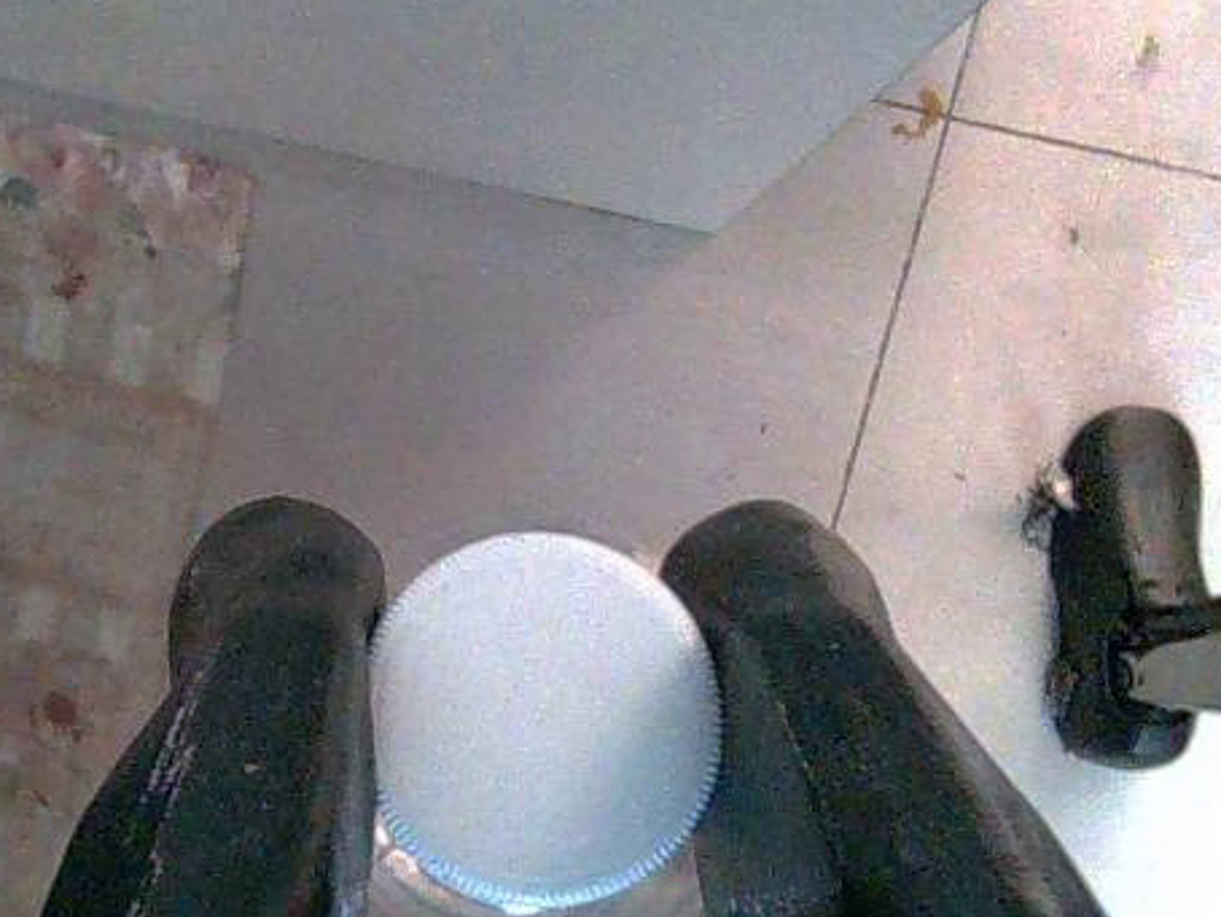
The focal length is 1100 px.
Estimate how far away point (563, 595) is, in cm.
8.8
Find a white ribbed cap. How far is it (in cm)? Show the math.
Location: (541, 673)
Endpoints: (532, 533), (561, 905)
Apparent span = sqrt((561 - 532)**2 + (905 - 533)**2) = 373 px
Real span ~ 2.9 cm
Depth = focal length * real span / apparent span = 1100 * 2.9 / 373 = 8.6 cm
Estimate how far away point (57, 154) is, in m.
0.644
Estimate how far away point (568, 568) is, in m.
0.089
